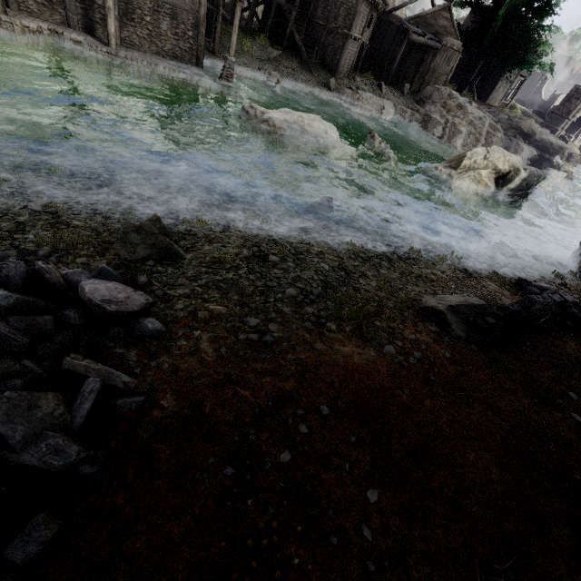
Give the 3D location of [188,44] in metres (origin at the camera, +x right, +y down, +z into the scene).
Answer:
(-6.73, -16.25, 19.16)

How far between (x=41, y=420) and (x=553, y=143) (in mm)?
51497

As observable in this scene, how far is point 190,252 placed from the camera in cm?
609

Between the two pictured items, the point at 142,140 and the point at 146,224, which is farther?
the point at 142,140

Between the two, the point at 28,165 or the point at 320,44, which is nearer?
the point at 28,165

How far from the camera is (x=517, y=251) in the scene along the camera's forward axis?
12836 mm

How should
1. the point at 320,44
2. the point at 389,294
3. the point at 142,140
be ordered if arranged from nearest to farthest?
the point at 389,294, the point at 142,140, the point at 320,44

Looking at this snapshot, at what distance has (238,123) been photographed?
17.4 metres

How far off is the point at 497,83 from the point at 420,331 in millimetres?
58038

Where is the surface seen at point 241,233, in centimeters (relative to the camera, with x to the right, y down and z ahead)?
(-128, -147, 754)

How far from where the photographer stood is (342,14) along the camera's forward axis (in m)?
26.8

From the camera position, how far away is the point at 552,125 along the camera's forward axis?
150 feet

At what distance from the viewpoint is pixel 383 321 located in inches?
212

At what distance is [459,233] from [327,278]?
10927 millimetres

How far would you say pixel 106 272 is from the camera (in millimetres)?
4480

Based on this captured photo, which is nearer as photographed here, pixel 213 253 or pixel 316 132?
pixel 213 253

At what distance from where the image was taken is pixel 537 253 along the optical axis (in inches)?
539

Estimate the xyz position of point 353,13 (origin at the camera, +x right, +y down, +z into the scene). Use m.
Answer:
(5.69, -25.03, 26.22)

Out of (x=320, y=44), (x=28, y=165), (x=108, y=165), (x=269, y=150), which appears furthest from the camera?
(x=320, y=44)

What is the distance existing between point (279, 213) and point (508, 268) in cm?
877

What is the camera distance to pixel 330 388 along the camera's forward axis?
3.70 m

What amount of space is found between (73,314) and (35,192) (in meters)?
5.59

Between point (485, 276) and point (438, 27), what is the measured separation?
128 ft
